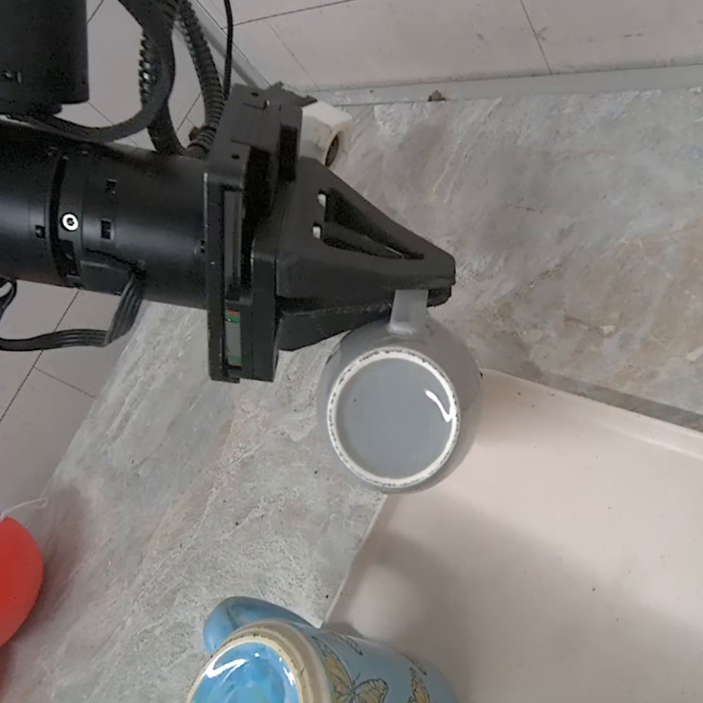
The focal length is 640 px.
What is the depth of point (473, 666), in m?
0.338
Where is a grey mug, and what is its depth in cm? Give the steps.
Pixel: (396, 416)
Edges: (336, 458), (464, 344)
Span in pixels = √((464 - 336)² + (458 - 344)²) = 171 px
True span ≈ 7.2 cm
Distance from the camera = focal length × true span / span in pixels = 640 × 7.2 / 171 = 26.9 cm
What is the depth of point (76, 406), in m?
0.719
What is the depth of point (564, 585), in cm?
32.9
